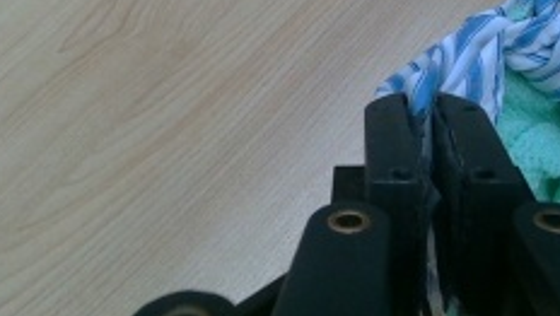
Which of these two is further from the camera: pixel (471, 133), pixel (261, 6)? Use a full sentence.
Out of pixel (471, 133) and pixel (261, 6), the one further from the camera is pixel (261, 6).

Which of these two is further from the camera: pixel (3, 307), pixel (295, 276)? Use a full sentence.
Out of pixel (3, 307) and pixel (295, 276), the one further from the camera is pixel (3, 307).

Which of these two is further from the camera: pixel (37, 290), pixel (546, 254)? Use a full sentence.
Out of pixel (37, 290) and pixel (546, 254), the one further from the camera is pixel (37, 290).

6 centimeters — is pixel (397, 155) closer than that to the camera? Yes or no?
No.

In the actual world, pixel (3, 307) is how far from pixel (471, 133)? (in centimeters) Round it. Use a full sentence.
Pixel (471, 133) lies at a distance from pixel (3, 307) of about 19 centimeters.

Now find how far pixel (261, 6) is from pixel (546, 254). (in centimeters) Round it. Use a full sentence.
The direct distance between pixel (546, 254) and pixel (261, 6) works out to 20 centimeters.

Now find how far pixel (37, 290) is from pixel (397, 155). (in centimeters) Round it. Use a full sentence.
The actual distance between pixel (397, 155) and pixel (37, 290) is close to 18 centimeters.

